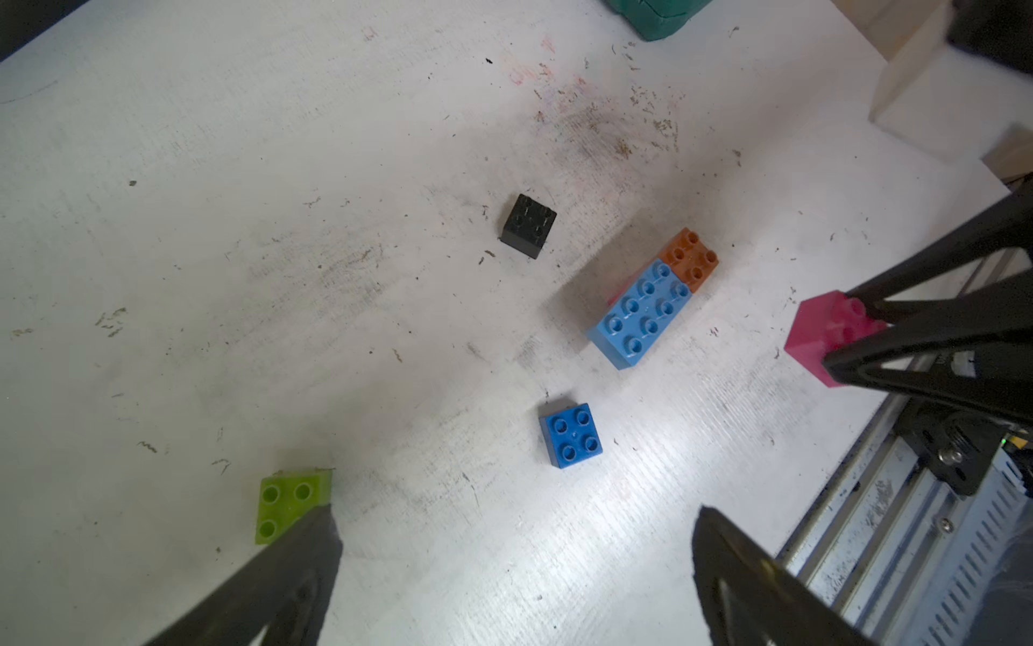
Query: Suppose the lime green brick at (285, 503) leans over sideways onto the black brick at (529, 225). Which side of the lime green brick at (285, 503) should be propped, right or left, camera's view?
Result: right
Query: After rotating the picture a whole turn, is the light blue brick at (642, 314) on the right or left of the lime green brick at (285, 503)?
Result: right
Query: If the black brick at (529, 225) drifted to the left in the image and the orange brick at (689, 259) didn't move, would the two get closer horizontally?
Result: no
